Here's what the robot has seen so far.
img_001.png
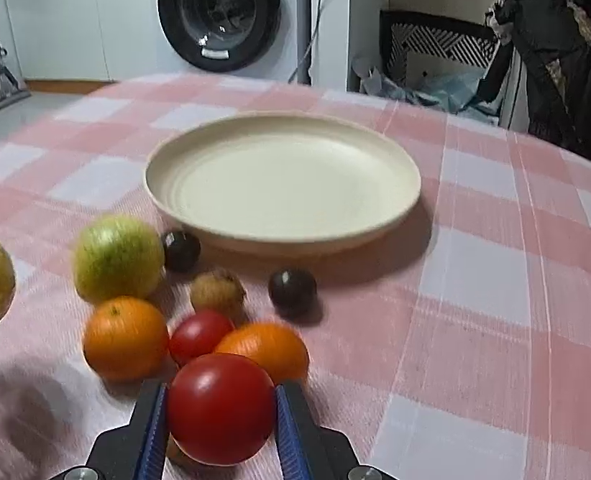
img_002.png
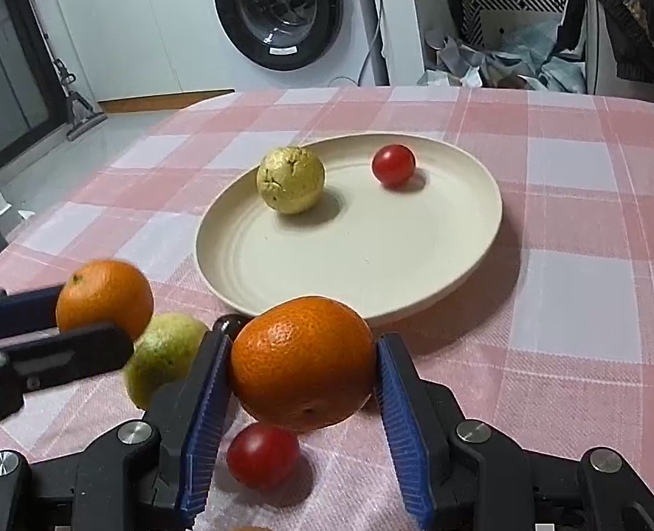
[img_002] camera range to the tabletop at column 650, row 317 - 191 mm
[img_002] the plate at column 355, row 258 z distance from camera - 271 mm
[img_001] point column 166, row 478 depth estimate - 144 mm
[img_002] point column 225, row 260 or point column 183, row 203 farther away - Point column 183, row 203
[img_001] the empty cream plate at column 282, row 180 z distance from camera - 326 mm
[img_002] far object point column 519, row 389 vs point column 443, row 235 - Point column 443, row 235
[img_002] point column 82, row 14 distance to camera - 1747 mm
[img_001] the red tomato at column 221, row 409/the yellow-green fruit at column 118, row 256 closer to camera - The red tomato
